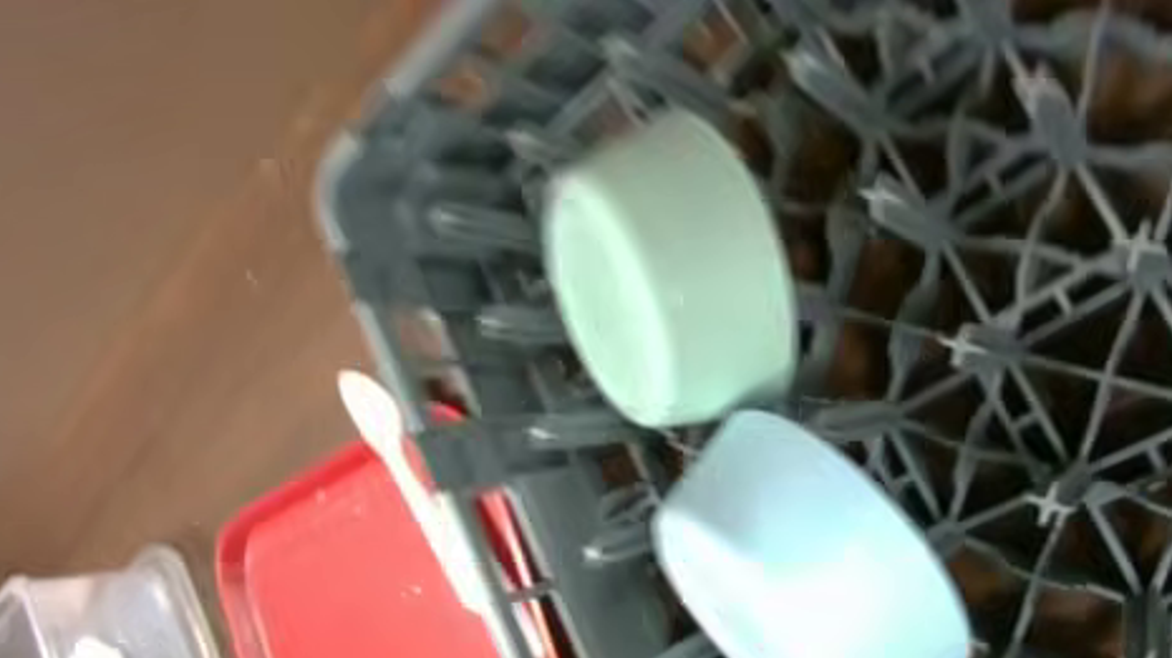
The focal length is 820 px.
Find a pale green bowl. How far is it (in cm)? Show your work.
Location: (669, 265)
Endpoints: (624, 137), (717, 417)
Apparent size = √((717 − 624)² + (417 − 137)²) = 295 px
Physical size ≈ 10.0 cm
Depth = focal length × physical size / apparent size = 820 × 10.0 / 295 = 27.8 cm
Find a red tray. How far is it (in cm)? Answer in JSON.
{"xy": [344, 613], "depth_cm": 54.5}
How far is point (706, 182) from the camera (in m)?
0.260
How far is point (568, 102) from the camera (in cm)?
38.9
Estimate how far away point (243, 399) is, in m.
0.588
